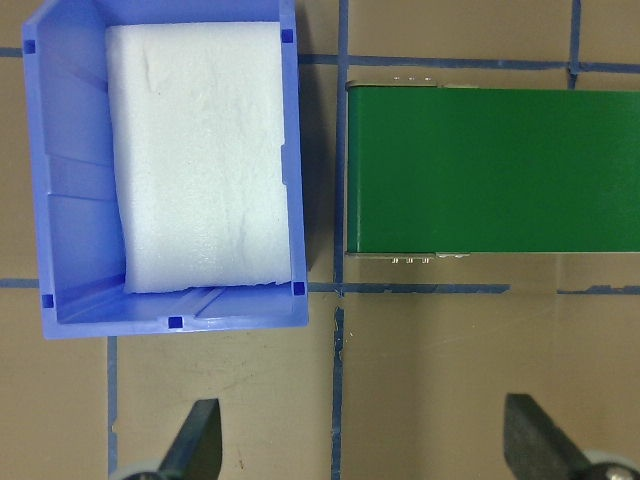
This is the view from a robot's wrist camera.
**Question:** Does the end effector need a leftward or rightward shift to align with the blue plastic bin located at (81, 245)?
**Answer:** left

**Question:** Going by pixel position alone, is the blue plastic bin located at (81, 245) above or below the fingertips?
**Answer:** above

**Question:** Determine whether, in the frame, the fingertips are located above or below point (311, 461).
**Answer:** above

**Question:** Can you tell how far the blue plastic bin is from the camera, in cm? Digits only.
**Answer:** 39.1

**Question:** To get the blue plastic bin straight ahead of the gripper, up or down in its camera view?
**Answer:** up

